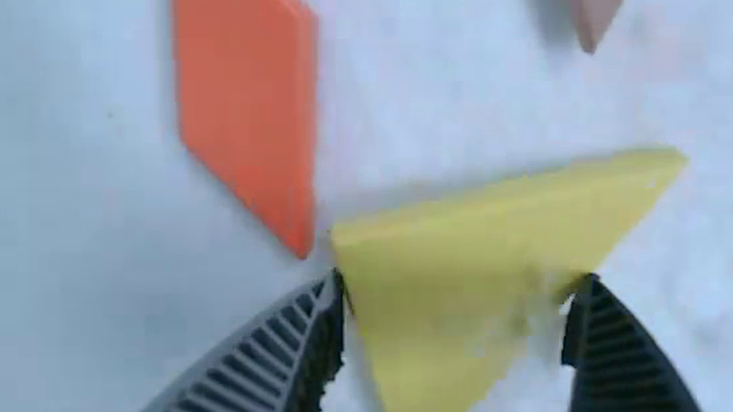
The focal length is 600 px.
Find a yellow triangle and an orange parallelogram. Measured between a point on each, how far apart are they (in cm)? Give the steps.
Yellow triangle: at (485, 254), depth ~ 11.7 cm
Orange parallelogram: at (247, 122), depth ~ 11.7 cm
Gap in the image plane ~ 5.3 cm
Depth gap = 11.7 - 11.7 = 0.0 cm
Distance = sqrt(gap in the image plane**2 + depth gap**2) = sqrt(5.3**2 + 0.0**2) = 5.3 cm
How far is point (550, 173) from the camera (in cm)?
12.1
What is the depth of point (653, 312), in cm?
13.4
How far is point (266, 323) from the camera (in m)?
0.105
